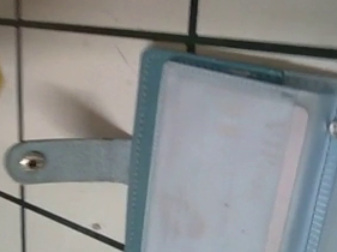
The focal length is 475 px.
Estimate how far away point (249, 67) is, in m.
0.166
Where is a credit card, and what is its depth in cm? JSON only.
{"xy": [218, 172], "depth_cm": 17.4}
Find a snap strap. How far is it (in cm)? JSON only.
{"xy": [68, 160], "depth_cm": 20.9}
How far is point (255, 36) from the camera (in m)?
0.164
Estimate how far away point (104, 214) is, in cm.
22.9
